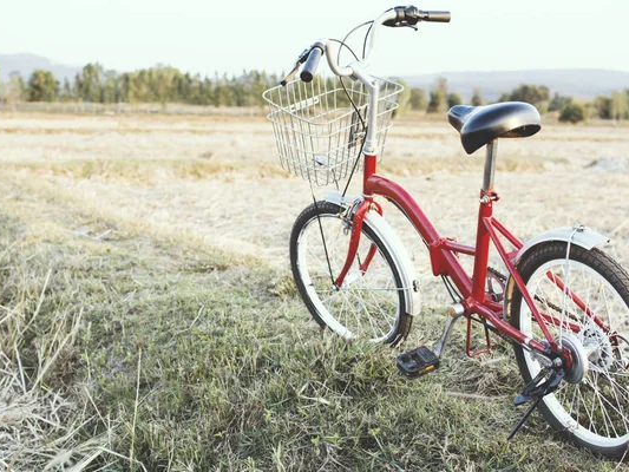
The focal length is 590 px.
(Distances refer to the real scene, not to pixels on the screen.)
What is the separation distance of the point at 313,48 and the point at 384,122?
61cm

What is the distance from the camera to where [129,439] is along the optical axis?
9.61 ft

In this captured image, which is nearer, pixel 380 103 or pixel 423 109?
pixel 380 103

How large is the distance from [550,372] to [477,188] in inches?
339

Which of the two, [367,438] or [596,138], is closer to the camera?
[367,438]

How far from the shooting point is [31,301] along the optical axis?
173 inches

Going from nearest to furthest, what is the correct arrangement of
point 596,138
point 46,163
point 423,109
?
point 46,163, point 596,138, point 423,109

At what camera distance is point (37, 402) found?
358 cm

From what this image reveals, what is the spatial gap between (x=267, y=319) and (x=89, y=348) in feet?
3.89

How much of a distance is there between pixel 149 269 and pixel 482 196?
10.3 feet

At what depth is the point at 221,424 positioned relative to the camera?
2.86 metres

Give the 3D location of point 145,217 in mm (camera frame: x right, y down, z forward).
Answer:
(-2098, -228, 7349)

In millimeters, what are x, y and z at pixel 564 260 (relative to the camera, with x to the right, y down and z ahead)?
(1010, 98, 2360)

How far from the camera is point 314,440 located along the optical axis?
2596 millimetres

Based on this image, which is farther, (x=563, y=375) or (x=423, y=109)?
(x=423, y=109)

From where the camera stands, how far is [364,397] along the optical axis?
114 inches

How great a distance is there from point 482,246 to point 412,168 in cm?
1073

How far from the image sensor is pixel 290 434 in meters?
2.74

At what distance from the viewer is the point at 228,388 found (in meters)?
3.04

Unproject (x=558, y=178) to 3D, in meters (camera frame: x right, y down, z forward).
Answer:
(5.21, -1.22, 12.46)

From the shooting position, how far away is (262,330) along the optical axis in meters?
3.50

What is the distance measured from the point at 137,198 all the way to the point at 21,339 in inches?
201

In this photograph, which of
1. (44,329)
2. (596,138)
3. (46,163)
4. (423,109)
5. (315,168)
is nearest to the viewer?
(315,168)
